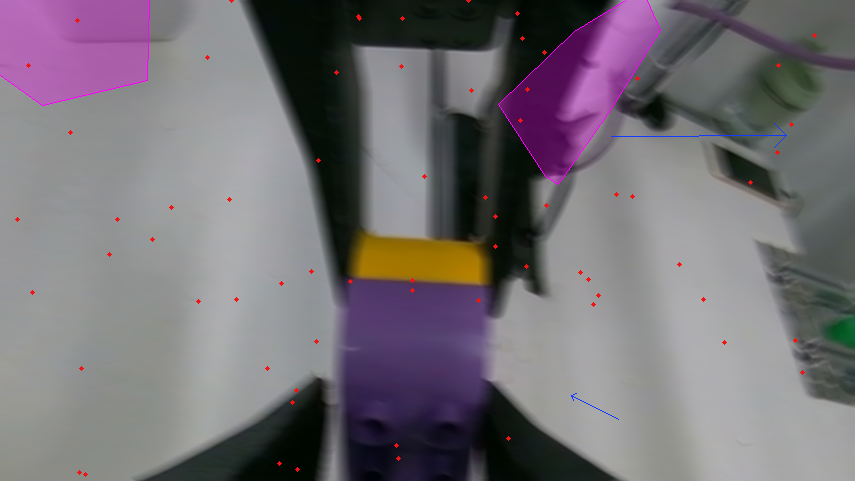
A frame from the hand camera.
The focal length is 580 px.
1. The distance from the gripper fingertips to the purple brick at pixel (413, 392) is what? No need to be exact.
The separation between the fingertips and the purple brick at pixel (413, 392) measures 3 cm.
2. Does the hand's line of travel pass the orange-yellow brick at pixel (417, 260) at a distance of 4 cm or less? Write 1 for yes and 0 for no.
1
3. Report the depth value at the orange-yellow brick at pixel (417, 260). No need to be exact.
The distance between the lens and the orange-yellow brick at pixel (417, 260) is 14 cm.
